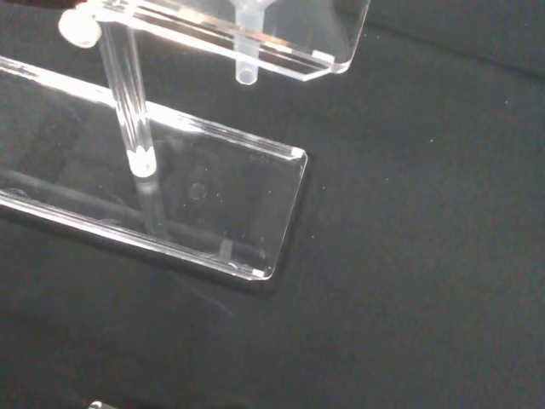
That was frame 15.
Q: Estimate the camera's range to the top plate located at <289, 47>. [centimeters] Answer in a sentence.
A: I'd estimate 15.9cm.
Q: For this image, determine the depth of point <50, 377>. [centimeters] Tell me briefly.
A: Somewhere near 28.1cm.
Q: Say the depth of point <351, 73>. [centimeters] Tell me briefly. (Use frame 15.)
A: Maybe 40.0cm.
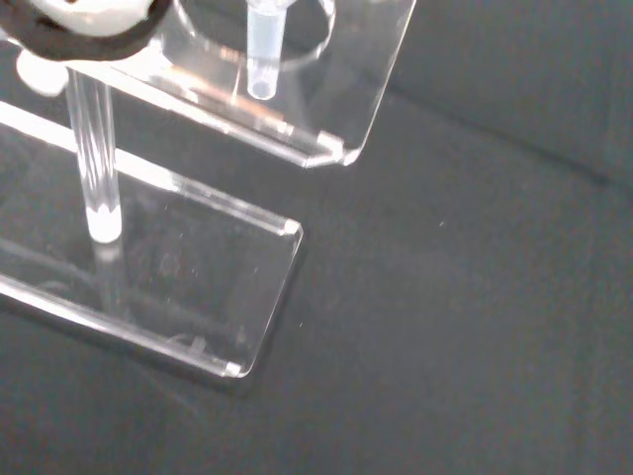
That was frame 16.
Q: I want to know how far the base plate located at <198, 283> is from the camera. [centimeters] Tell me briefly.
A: About 33.1cm from the camera.
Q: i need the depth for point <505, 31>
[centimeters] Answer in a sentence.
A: I'd estimate 49.7cm.
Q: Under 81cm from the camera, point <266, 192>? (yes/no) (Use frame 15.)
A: yes
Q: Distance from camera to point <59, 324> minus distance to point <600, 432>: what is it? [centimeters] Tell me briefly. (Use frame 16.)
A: Close to -5.0cm.
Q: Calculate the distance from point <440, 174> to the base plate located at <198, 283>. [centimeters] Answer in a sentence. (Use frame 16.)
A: It's about 18.2cm.
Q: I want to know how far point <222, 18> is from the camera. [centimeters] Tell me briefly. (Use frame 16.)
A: About 42.7cm.
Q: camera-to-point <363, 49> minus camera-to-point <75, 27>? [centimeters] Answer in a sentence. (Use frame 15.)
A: Point <363, 49> sits 22.3cm further back.
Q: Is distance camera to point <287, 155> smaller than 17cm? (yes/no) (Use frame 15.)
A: no
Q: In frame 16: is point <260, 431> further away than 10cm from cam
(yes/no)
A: yes
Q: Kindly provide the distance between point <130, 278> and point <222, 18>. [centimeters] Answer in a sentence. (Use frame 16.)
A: I get 20.8cm.
